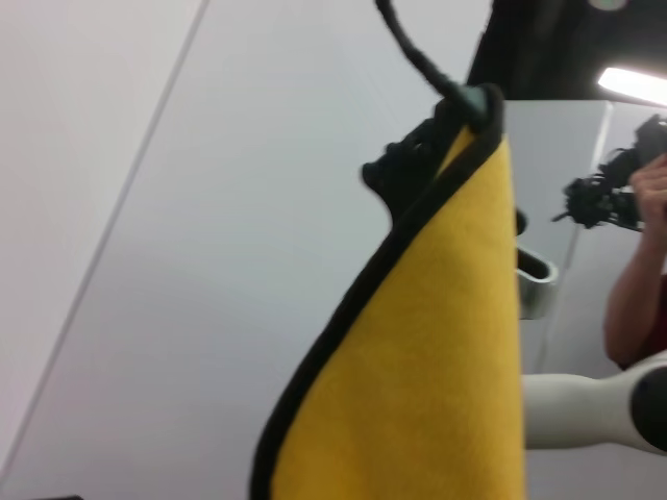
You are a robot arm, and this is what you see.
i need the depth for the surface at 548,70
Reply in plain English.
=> About 4365mm.
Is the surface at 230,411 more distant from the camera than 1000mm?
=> No
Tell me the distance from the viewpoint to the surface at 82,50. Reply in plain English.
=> It's roughly 710mm from the lens.
